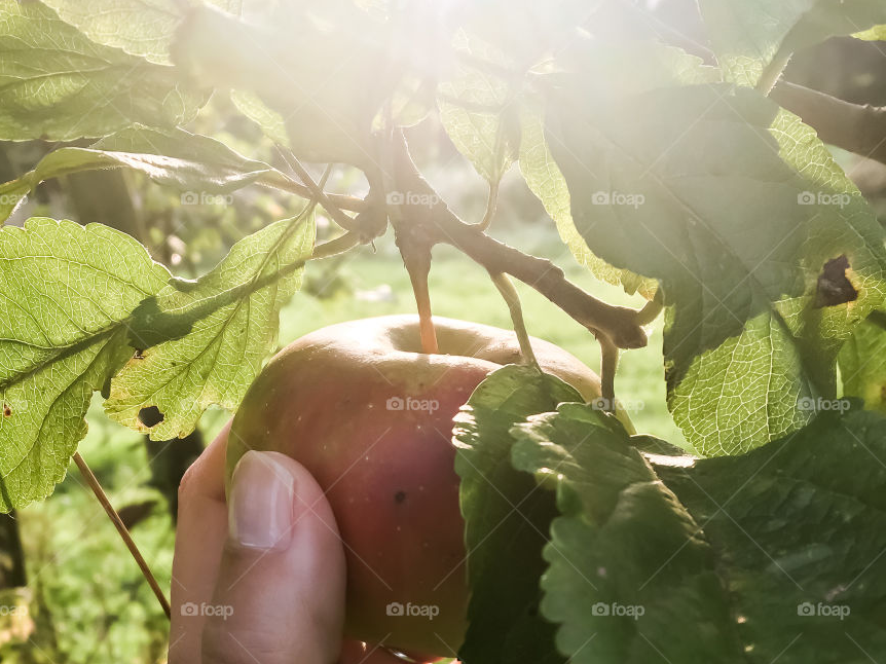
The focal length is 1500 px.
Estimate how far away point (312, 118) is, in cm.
25.0
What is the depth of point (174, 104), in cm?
27.4
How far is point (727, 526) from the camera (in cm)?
23.3
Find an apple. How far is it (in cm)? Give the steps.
Position in the image: (388, 458)
Edges: (372, 319), (409, 653)
Span in the image = √((409 − 372)² + (653 − 319)²) = 336 px
True span ≈ 6.4 cm
Depth = focal length × true span / span in the image = 1500 × 6.4 / 336 = 28.6 cm
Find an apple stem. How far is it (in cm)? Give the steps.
Position in the image: (419, 283)
Edges: (411, 231), (433, 353)
Span in the image = √((433 − 411)² + (353 − 231)²) = 124 px
True span ≈ 2.2 cm
Depth = focal length × true span / span in the image = 1500 × 2.2 / 124 = 26.6 cm
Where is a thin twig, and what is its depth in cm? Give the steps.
Position in the image: (513, 259)
Edges: (397, 183), (641, 346)
Span in the image = √((641 − 397)² + (346 − 183)²) = 293 px
True span ≈ 5.2 cm
Depth = focal length × true span / span in the image = 1500 × 5.2 / 293 = 26.6 cm
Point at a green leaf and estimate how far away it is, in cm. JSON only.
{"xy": [518, 628], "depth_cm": 23.4}
